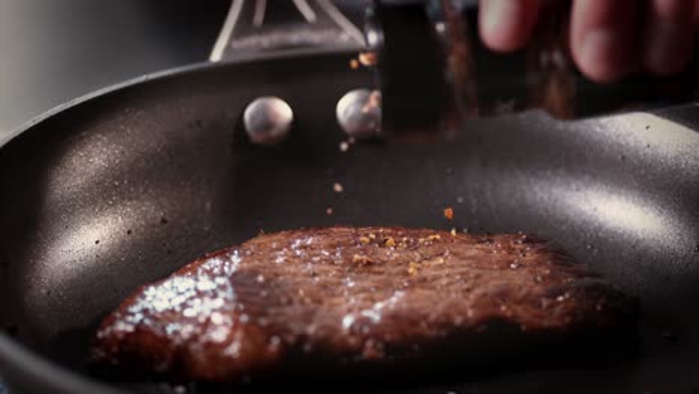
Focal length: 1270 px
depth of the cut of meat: 385 millimeters
